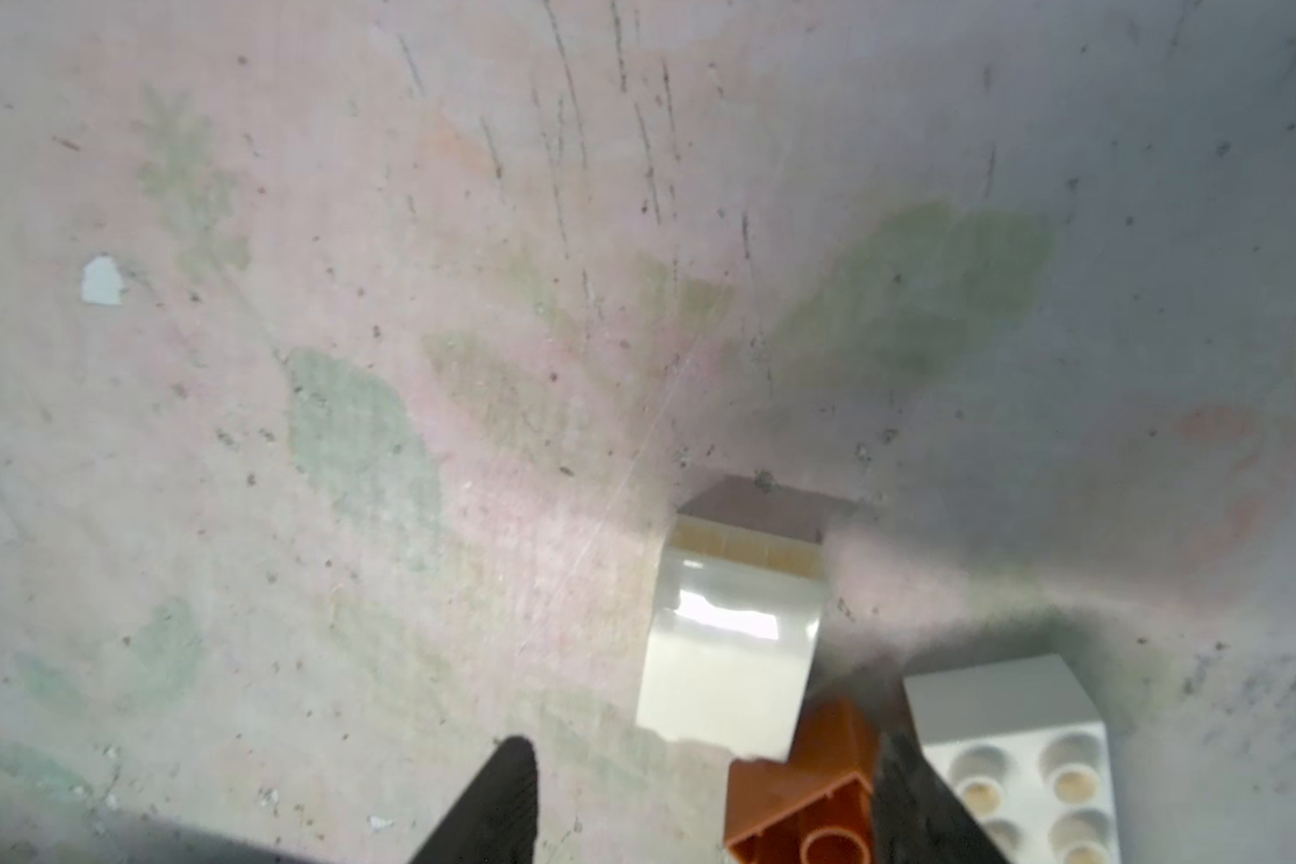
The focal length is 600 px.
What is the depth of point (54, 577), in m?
0.151
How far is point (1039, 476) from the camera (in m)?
0.116
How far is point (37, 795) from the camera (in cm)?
17.2
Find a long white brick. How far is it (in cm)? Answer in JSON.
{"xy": [1030, 778], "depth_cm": 11.1}
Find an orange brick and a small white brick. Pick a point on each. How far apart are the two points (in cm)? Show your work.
Orange brick: pixel (806, 826), depth ≈ 11.6 cm
Small white brick: pixel (728, 658), depth ≈ 11.6 cm
Offset in the image plane ≈ 3.4 cm
Depth offset = 11.6 - 11.6 = 0.0 cm
Distance = √(offset in the image plane² + depth offset²) = √(3.4² + 0.0²) = 3.4 cm
